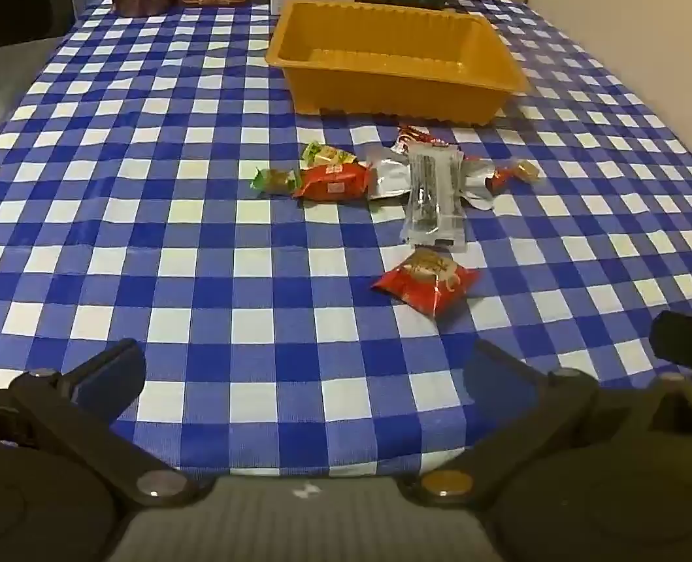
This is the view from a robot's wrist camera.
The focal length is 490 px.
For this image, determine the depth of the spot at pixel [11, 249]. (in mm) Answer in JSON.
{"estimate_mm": 316}
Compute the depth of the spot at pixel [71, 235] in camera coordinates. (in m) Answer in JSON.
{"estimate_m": 0.336}
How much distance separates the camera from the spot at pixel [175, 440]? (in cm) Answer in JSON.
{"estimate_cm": 25.3}
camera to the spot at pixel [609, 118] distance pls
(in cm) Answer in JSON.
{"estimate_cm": 56.0}
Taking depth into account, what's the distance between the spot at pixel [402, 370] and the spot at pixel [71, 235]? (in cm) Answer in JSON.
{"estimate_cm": 26.5}
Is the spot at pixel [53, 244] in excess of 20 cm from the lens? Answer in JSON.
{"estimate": true}
